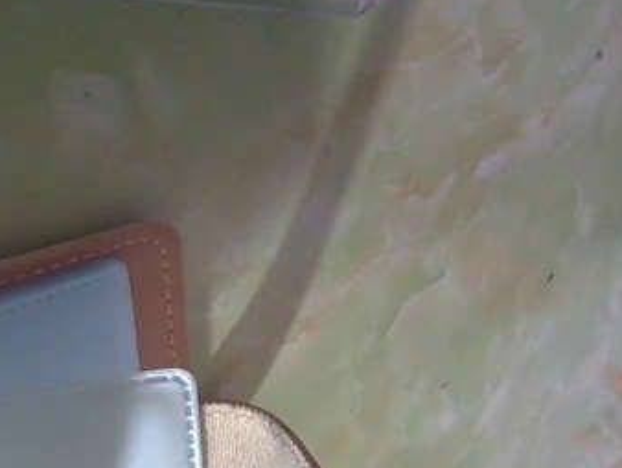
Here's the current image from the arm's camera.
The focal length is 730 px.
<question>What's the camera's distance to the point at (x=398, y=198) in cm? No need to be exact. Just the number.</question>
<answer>18</answer>
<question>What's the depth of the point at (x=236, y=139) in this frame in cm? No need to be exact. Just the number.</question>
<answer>14</answer>
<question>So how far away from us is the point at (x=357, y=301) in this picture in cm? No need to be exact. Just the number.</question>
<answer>18</answer>
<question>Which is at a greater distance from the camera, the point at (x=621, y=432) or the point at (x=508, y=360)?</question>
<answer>point at (x=621, y=432)</answer>
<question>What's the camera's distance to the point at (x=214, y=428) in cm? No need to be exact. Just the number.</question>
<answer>14</answer>
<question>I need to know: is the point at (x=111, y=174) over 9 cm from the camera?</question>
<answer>Yep</answer>
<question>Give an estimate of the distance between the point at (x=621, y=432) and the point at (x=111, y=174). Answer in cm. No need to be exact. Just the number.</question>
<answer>33</answer>
